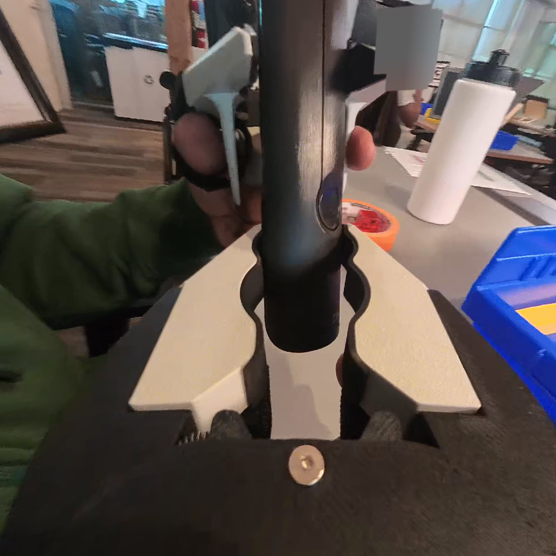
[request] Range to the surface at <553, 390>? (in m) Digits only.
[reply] 0.189
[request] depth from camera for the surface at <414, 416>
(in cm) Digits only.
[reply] 6.4
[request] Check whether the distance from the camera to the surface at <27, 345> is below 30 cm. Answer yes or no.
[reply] Yes.
